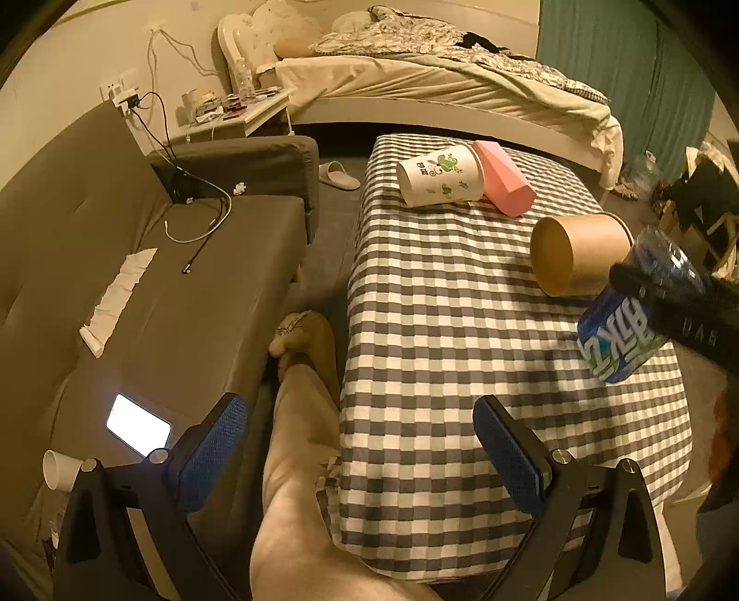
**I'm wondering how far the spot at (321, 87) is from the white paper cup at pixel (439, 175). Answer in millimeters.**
Roughly 1222 mm.

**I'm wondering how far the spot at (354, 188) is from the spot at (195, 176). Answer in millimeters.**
Roughly 700 mm.

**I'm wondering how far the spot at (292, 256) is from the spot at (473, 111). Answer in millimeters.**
Roughly 1087 mm.

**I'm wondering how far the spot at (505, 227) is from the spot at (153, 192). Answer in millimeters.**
Roughly 900 mm.

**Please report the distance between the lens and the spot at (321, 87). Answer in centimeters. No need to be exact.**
I'd say 100 cm.

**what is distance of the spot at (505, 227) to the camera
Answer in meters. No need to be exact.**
Looks like 0.28 m.

